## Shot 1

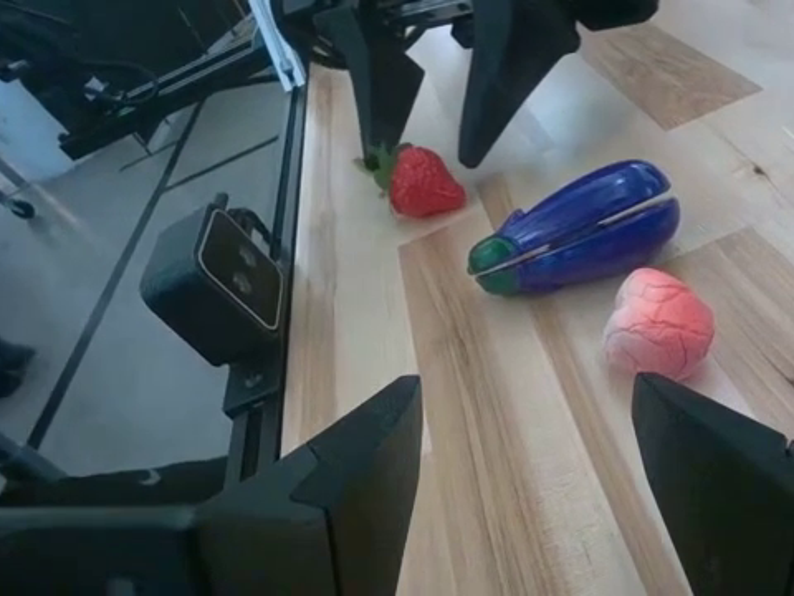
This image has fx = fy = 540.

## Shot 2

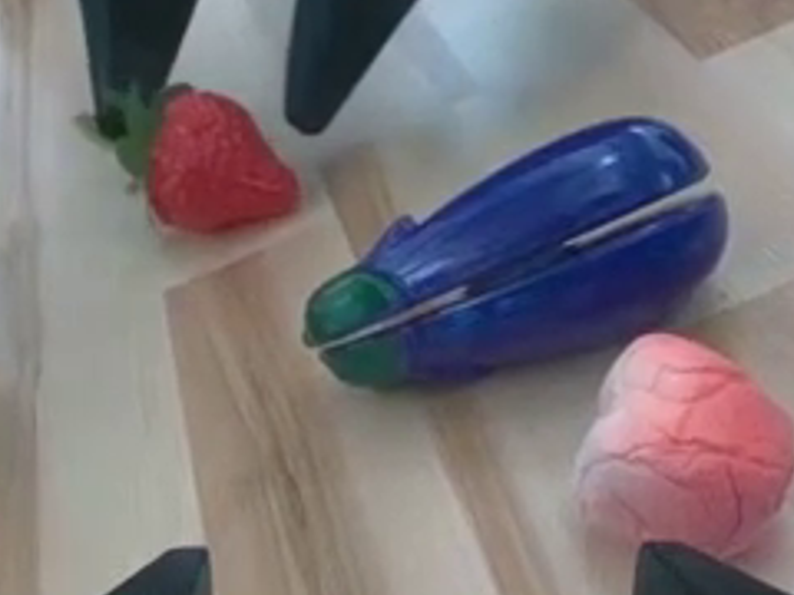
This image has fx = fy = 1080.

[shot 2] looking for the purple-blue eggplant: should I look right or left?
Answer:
Right
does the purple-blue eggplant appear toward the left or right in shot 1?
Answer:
Right
